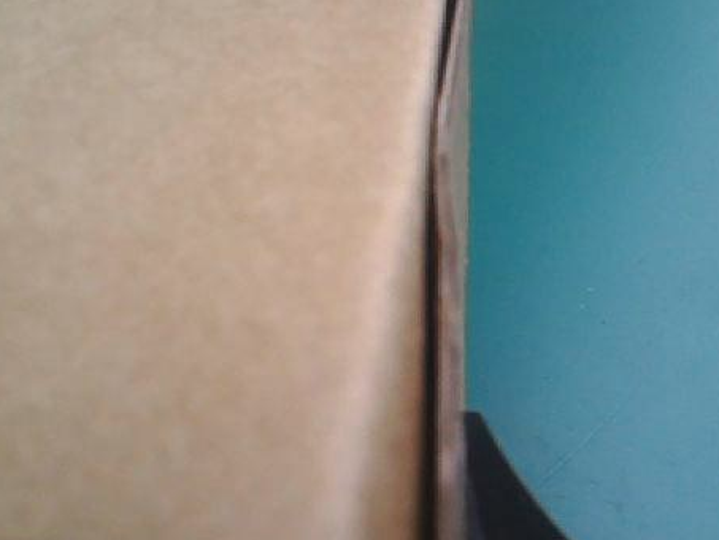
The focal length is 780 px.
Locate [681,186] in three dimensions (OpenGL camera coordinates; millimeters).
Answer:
(121, 31, -288)

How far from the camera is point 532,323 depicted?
0.273 meters

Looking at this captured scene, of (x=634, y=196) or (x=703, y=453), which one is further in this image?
(x=634, y=196)

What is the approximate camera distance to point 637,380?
0.833 ft

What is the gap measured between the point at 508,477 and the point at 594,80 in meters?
0.262

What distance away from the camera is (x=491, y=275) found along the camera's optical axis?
0.940 feet

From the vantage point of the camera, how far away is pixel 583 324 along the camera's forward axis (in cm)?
26.8

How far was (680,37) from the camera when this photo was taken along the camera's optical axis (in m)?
0.325

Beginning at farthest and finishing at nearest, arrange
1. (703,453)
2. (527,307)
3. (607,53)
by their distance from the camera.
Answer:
1. (607,53)
2. (527,307)
3. (703,453)

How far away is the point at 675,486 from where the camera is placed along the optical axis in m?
0.234

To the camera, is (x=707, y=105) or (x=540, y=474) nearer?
(x=540, y=474)

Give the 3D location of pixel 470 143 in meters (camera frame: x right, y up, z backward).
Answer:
(0.046, 0.052, -0.321)

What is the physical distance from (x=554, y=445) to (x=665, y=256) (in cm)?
8.1

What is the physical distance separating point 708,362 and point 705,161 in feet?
0.274

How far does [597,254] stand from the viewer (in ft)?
0.921

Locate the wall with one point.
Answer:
(161, 235)

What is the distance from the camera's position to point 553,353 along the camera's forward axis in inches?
10.46

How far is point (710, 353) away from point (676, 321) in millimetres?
15
